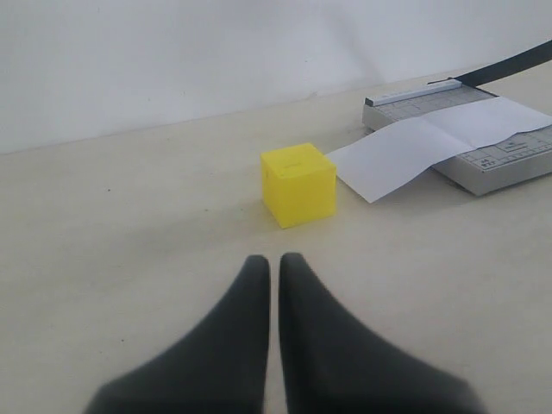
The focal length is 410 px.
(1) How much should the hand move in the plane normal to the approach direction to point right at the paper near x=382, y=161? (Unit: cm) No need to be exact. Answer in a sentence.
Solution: In the gripper's frame, pointing the fingers straight at the paper near x=382, y=161 calls for a shift of 14 cm to the right and 7 cm down.
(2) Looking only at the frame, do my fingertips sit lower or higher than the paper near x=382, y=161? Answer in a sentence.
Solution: The fingertips are lower in the frame.
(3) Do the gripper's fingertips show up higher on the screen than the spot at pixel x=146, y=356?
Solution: Yes.
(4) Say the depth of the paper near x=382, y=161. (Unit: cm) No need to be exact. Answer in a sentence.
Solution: It's about 48 cm away.
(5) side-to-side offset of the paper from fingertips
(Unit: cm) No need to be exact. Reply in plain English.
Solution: 14 cm to the right to line up with the paper.
